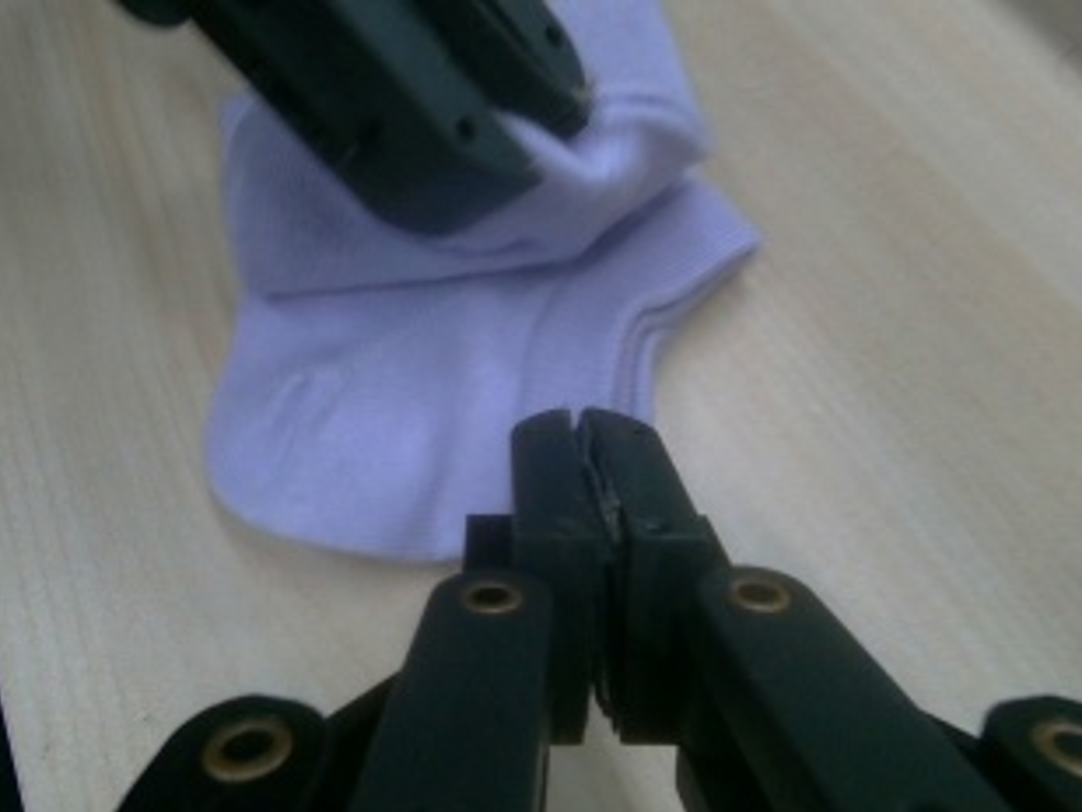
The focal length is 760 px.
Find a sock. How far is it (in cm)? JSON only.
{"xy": [411, 337], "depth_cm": 12.4}
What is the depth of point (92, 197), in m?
0.161
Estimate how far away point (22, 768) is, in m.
0.117
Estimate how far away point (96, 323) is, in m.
0.149
